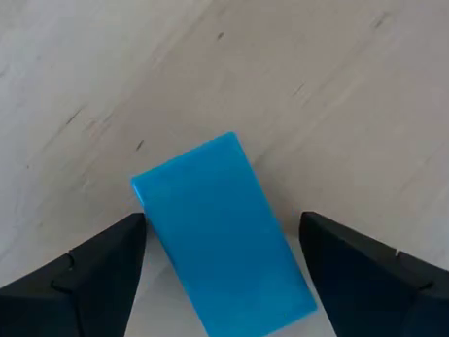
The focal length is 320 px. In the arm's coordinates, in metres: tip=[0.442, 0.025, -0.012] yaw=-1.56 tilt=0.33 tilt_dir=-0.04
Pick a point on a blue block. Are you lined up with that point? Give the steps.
Blue block: pixel (208, 210)
Where the gripper would land: (227, 226)
Error right in the image ≈ -0.008 m
Error up in the image ≈ 0.009 m
Image right, in the arm's axes = (cos(yaw), sin(yaw)) = (cos(-1.56), sin(-1.56)) = (0.011, -1.000)
Image up, in the arm's axes = (-sin(yaw), cos(yaw)) = (1.000, 0.011)
Move = error right × image right + error up × image up = -0.008 × (0.011, -1.000) + 0.009 × (1.000, 0.011) = (0.009, 0.008) m
Goal = tip + move = (0.442, 0.025) + (0.009, 0.008) = (0.451, 0.033) m
Distance to move = √(0.009² + 0.008²) = 0.012 m
Lined up (within 0.02 m)? 0.012 < 0.02, so yes
